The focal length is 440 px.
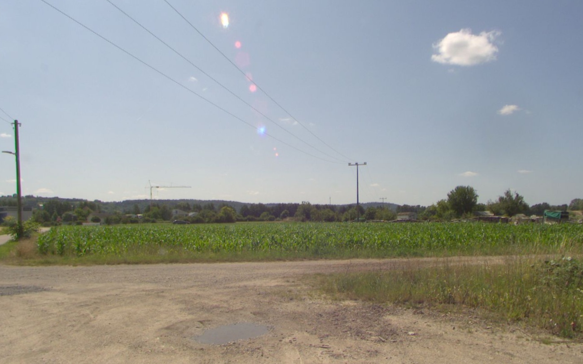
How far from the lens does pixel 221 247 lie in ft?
66.2

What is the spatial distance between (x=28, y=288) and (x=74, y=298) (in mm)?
2234

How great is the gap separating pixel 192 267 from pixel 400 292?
744 centimetres

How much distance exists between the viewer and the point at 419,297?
7.39 metres

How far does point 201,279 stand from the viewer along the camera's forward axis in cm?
1105

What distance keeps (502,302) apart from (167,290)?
21.4 feet

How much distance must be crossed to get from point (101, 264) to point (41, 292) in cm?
546

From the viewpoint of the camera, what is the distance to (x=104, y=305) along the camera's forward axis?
7820mm

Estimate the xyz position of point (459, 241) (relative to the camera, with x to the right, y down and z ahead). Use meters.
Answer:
(7.29, 2.51, 18.87)

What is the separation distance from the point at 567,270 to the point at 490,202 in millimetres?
75382

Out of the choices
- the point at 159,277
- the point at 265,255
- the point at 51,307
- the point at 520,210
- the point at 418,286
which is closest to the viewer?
the point at 51,307

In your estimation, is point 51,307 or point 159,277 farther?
point 159,277

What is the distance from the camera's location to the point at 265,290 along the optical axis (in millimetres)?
9403

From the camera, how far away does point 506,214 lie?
257ft

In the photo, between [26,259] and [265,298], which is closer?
[265,298]

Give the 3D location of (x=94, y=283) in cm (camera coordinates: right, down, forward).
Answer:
(-485, 239, 1073)

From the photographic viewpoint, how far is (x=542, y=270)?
26.0 ft

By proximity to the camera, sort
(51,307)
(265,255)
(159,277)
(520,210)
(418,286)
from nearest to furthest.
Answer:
(51,307) < (418,286) < (159,277) < (265,255) < (520,210)

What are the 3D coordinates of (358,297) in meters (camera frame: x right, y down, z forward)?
(1.28, 2.14, 8.29)

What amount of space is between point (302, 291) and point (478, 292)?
11.7ft

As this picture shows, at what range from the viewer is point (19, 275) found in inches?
473

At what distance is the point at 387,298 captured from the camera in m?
7.76

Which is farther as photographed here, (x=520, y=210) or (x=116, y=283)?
(x=520, y=210)
